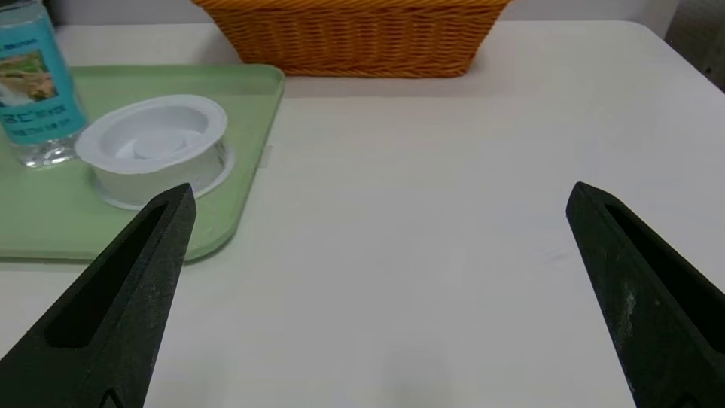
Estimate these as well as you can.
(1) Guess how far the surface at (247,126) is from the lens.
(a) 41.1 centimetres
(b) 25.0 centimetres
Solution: a
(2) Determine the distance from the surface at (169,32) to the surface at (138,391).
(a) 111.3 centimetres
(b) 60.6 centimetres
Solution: b
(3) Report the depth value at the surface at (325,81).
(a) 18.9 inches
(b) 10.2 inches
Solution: a
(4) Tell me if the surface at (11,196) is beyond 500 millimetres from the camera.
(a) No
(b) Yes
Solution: a
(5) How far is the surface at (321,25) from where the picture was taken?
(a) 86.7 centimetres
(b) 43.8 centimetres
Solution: b
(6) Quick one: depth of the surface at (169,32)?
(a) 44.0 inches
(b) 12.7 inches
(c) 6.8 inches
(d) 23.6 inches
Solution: d
